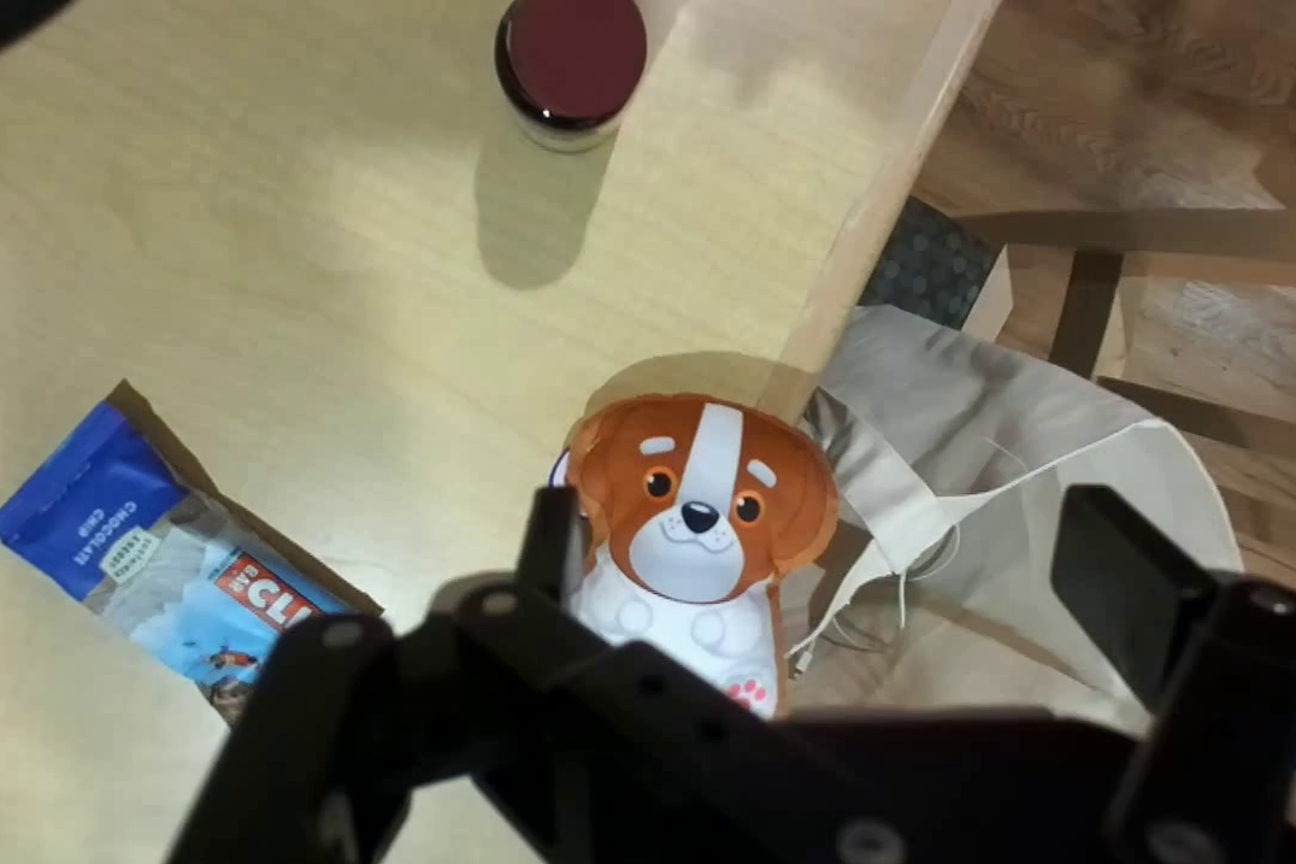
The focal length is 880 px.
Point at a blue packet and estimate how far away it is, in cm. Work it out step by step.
Position in the image: (147, 550)
Edge pixels: (117, 630), (221, 504)
Size in pixels = √((221 − 117)² + (630 − 504)²) = 163 px
Actual size ≈ 6.4 cm
Depth = focal length × actual size / size in pixels = 880 × 6.4 / 163 = 34.6 cm
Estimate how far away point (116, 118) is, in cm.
33.5
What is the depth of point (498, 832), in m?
0.411
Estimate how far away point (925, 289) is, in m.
0.707
